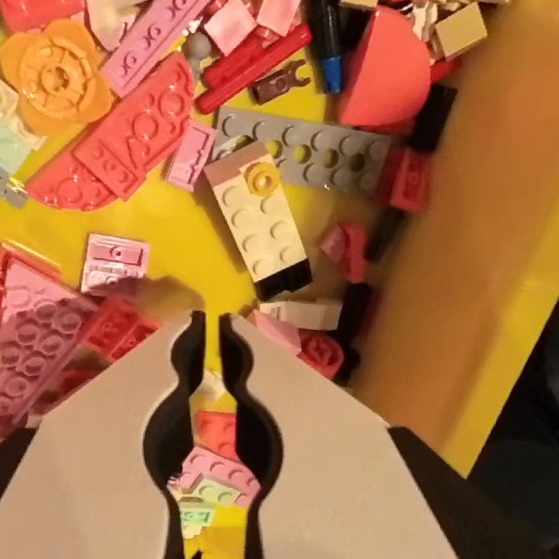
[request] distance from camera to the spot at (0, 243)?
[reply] 14.3 centimetres
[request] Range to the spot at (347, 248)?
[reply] 17.3 centimetres
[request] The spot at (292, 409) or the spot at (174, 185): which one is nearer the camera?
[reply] the spot at (292, 409)
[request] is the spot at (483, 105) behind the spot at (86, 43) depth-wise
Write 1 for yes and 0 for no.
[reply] 1
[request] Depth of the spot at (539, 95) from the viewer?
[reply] 14.5 centimetres
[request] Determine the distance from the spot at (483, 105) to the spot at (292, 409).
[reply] 9.9 centimetres
